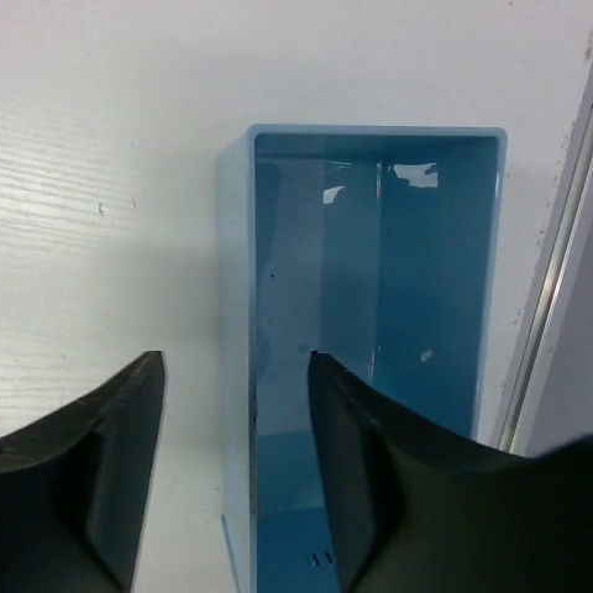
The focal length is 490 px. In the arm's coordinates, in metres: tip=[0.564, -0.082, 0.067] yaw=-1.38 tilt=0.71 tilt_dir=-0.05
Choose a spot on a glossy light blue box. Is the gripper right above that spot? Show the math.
Glossy light blue box: pixel (357, 231)
Going straight down, the gripper lands at: (208, 320)
Error right in the image ≈ 0.064 m
Error up in the image ≈ 0.037 m
Image right, in the arm's axes = (cos(yaw), sin(yaw)) = (cos(-1.38), sin(-1.38)) = (0.190, -0.982)
Image up, in the arm's axes = (-sin(yaw), cos(yaw)) = (0.982, 0.190)
Move = error right × image right + error up × image up = 0.064 × (0.190, -0.982) + 0.037 × (0.982, 0.190) = (0.048, -0.056) m
Goal = tip + move = (0.564, -0.082) + (0.048, -0.056) = (0.612, -0.138) m
Distance to move = √(0.048² + (-0.056)²) = 0.074 m
Lined up (within 0.02 m)? 0.074 ≥ 0.02, so no
